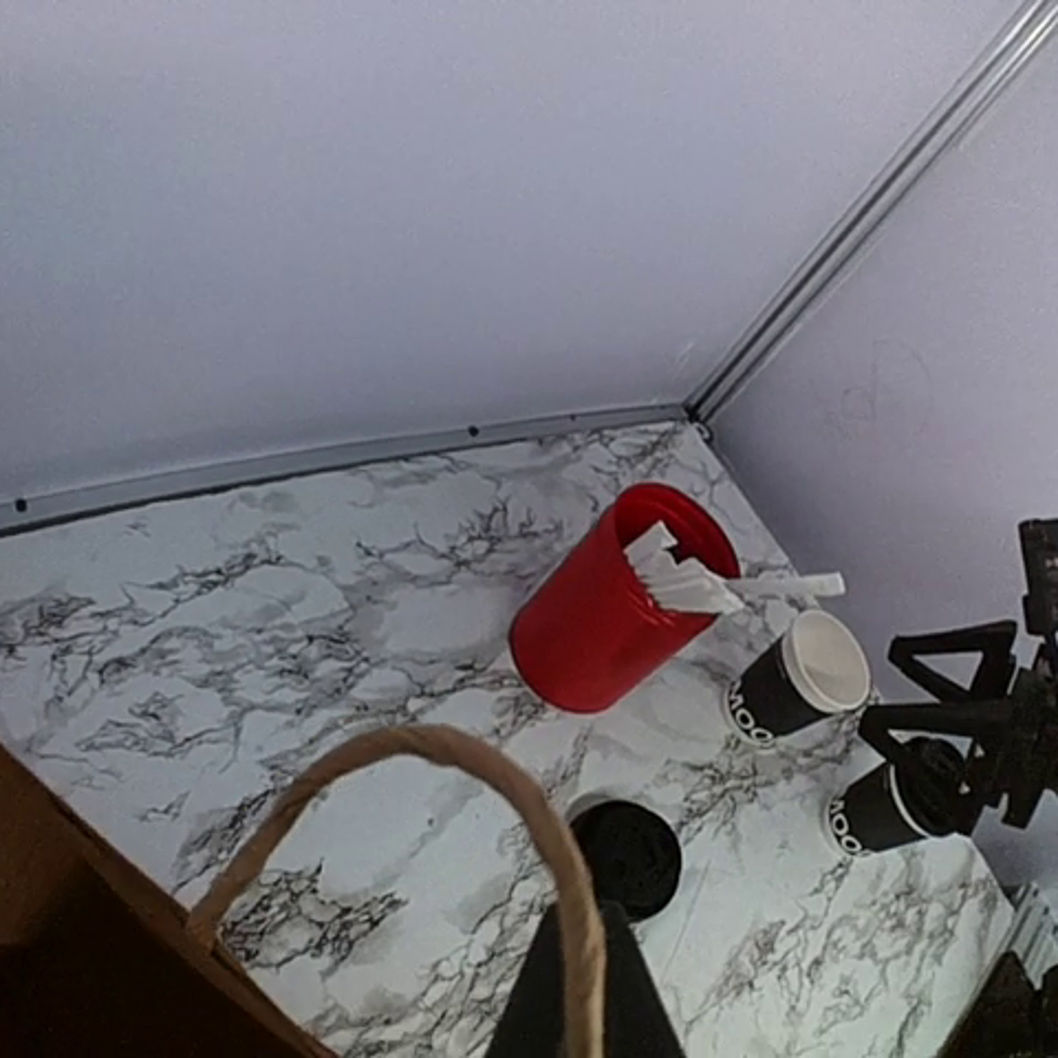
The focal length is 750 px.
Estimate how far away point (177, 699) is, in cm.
41.3
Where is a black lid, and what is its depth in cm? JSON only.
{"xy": [631, 847], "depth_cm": 48.3}
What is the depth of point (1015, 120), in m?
0.579
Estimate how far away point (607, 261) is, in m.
0.599
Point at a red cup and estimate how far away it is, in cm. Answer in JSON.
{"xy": [591, 633], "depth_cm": 49.4}
